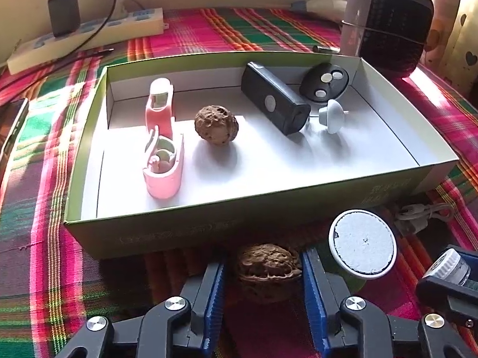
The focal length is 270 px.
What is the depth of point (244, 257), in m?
0.108
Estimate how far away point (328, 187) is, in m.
0.123
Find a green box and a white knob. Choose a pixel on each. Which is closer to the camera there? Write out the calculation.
Green box: pixel (187, 232), depth ≈ 11.6 cm
White knob: pixel (331, 116), depth ≈ 18.6 cm
Comparison: 11.6 < 18.6
Closer to the camera: green box
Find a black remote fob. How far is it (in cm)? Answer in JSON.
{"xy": [325, 81], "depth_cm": 21.3}
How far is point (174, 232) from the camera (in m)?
0.113
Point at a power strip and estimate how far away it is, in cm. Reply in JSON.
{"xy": [129, 27], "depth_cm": 28.2}
